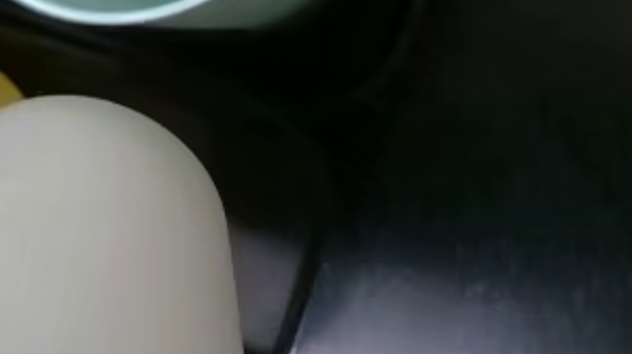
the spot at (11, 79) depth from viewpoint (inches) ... 7
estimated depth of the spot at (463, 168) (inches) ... 7
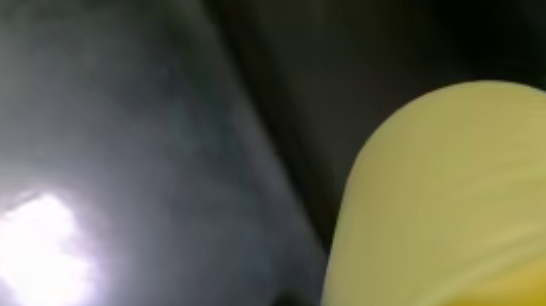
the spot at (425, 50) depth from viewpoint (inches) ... 10
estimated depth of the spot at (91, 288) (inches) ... 9
